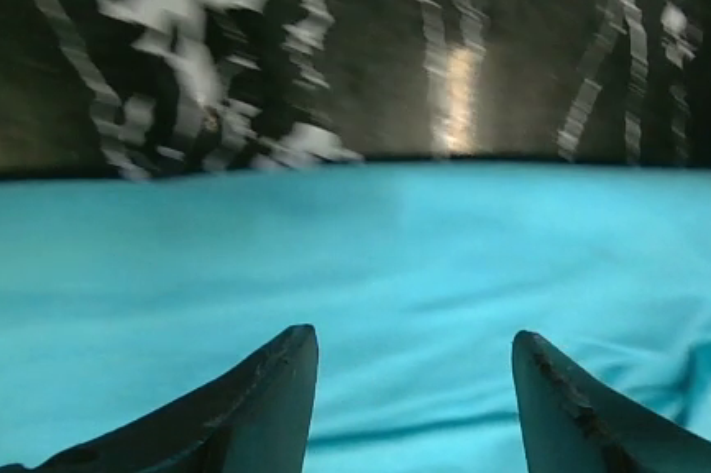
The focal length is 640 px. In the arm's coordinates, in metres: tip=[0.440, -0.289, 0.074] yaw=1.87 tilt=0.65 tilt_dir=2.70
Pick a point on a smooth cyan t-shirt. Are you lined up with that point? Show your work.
Smooth cyan t-shirt: pixel (386, 247)
Where the gripper would land if lowered vertically: (331, 259)
Offset right in the image ≈ 0.018 m
Offset up in the image ≈ 0.001 m
Image right, in the arm's axes = (cos(yaw), sin(yaw)) = (cos(1.87), sin(1.87)) = (-0.295, 0.956)
Image up, in the arm's axes = (-sin(yaw), cos(yaw)) = (-0.956, -0.295)
Move = offset right · image right + offset up · image up = 0.018 · (-0.295, 0.956) + 0.001 · (-0.956, -0.295) = (-0.006, 0.017) m
New position = tip + move = (0.440, -0.289) + (-0.006, 0.017) = (0.434, -0.272) m
Distance to move = √((-0.006)² + 0.017²) = 0.018 m
Lined up (within 0.02 m)? 0.018 < 0.02, so yes
